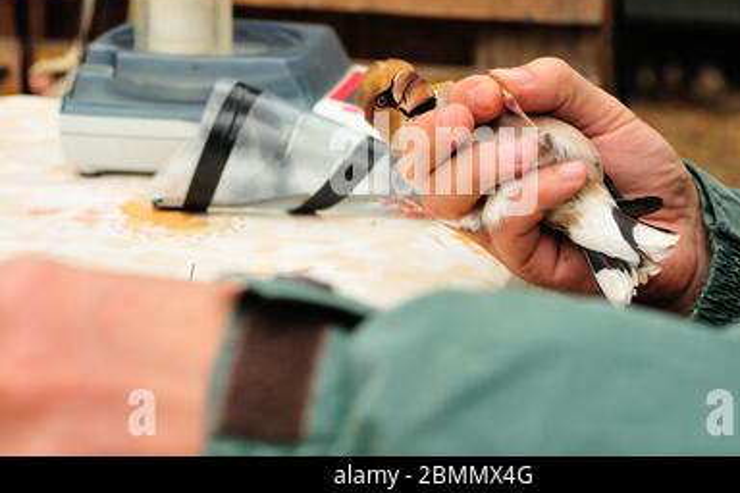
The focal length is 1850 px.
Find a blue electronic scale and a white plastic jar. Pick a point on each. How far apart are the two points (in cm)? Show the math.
Blue electronic scale: pixel (180, 89), depth ~ 109.2 cm
White plastic jar: pixel (184, 14), depth ~ 111.8 cm
Difference across the image ~ 4.7 cm
Depth difference = 111.8 - 109.2 = 2.6 cm
Straight-line distance = sqrt(difference across the image**2 + depth difference**2) = sqrt(4.7**2 + 2.6**2) = 5.4 cm
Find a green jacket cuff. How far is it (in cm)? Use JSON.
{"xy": [731, 255], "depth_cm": 95.7}
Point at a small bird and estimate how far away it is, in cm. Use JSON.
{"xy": [559, 145], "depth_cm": 88.8}
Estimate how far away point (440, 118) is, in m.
0.875
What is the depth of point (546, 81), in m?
0.933
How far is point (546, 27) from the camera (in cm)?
151.0
